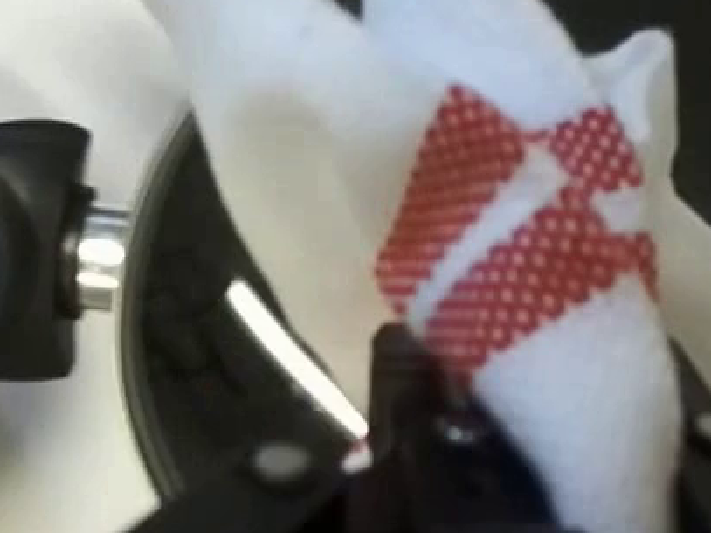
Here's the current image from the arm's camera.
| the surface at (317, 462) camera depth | 120 mm |
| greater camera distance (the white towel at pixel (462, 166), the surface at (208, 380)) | the surface at (208, 380) |
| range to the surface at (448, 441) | 129 mm |
